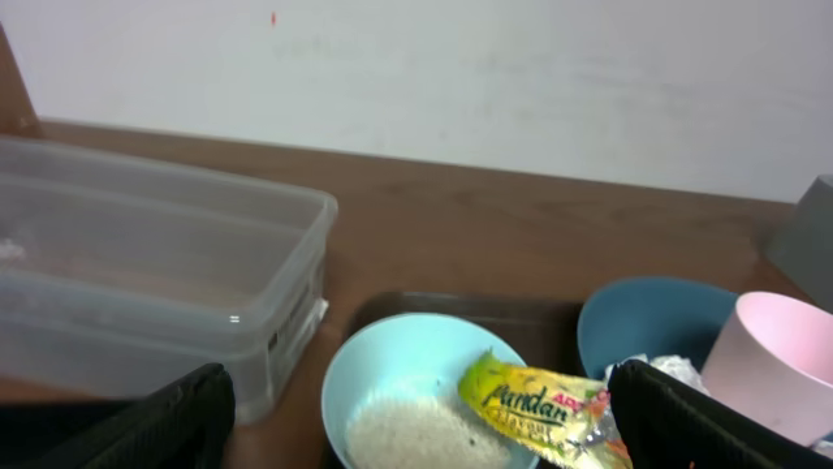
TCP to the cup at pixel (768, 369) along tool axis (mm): 100
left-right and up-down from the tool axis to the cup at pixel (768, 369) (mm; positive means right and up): (188, -91)
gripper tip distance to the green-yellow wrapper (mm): 141
